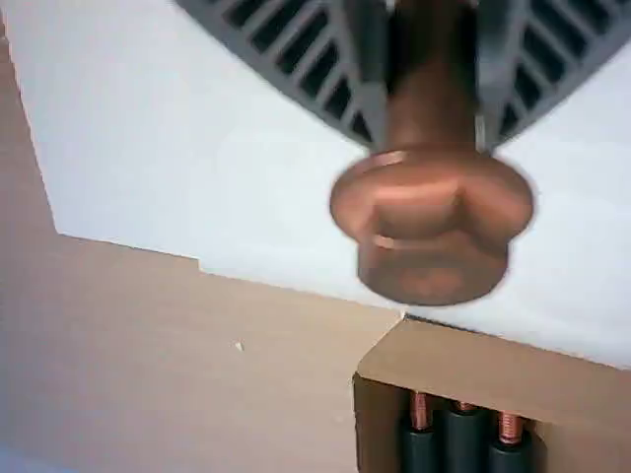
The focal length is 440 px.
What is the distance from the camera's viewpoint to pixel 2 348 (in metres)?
0.262

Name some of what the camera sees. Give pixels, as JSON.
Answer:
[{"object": "copper bolt", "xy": [433, 218]}]
